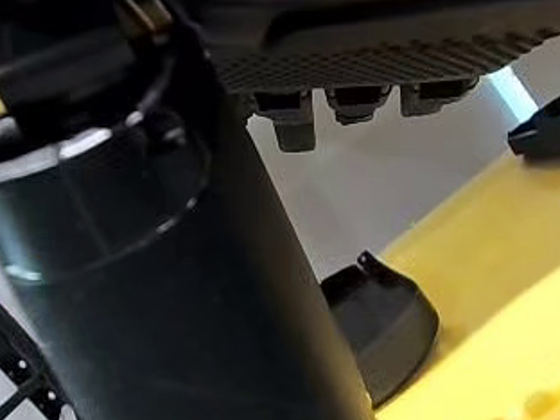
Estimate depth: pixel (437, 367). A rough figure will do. 38 centimetres
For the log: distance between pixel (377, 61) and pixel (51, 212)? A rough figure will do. 4 centimetres
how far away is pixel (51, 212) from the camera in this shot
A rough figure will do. 6 centimetres
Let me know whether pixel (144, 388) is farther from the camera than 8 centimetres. No
